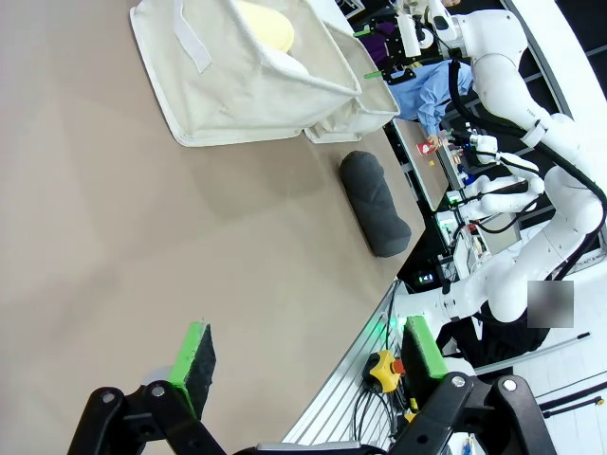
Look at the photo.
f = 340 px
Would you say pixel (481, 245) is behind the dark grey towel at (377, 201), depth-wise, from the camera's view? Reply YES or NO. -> YES
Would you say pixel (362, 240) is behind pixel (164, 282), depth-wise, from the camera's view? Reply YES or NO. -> YES
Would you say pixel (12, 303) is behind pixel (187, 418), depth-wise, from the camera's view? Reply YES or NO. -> YES
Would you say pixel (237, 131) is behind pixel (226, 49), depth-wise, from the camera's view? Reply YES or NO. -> YES
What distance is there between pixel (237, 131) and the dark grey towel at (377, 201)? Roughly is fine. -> 31 centimetres
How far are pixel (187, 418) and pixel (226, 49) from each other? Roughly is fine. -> 31 centimetres
